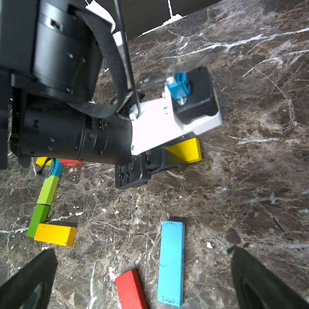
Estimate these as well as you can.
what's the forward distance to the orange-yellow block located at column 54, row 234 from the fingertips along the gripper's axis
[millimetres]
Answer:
Approximately 163 mm
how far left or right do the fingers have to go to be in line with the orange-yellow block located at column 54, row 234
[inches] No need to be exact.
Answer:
Left: 6 in
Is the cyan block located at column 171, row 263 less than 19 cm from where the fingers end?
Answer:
Yep
